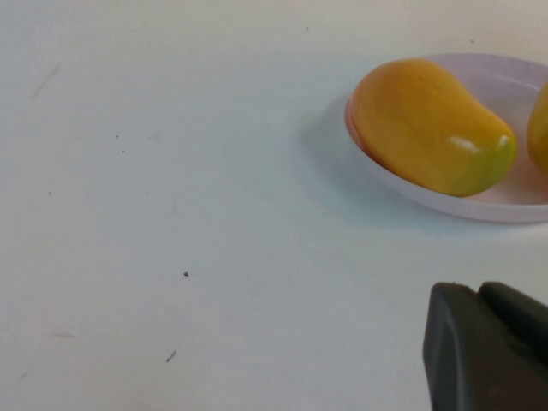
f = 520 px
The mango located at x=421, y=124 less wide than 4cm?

No.

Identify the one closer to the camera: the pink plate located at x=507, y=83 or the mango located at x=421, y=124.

The mango, by the look of it.

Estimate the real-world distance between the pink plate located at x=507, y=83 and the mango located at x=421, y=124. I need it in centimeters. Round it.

About 16cm.

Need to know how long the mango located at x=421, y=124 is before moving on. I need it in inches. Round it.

I make the mango located at x=421, y=124 about 4in.

